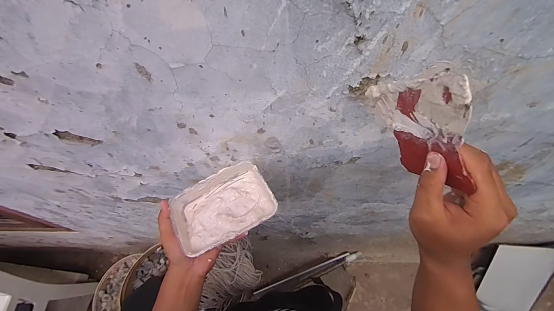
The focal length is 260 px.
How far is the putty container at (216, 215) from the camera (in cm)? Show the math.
Opposite edges: (175, 234), (267, 184)
True span ~ 18.3 cm
Apparent span = sqrt((267 - 175)**2 + (234 - 184)**2) = 105 px
Distance = focal length * true span / apparent span = 260 * 18.3 / 105 = 45.3 cm
